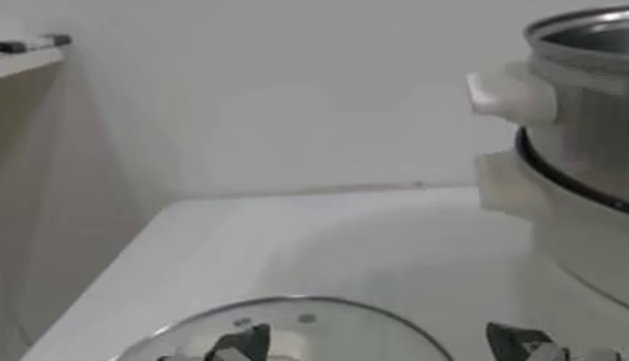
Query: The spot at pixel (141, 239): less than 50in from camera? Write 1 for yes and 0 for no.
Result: 1
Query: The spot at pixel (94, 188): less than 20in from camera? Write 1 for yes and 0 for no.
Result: 0
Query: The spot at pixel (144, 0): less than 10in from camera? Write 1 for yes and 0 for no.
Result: 0
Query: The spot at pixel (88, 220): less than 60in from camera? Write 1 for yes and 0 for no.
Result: 1
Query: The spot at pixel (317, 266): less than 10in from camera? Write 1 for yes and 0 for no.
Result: 0
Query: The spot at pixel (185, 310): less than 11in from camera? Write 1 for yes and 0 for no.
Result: 0
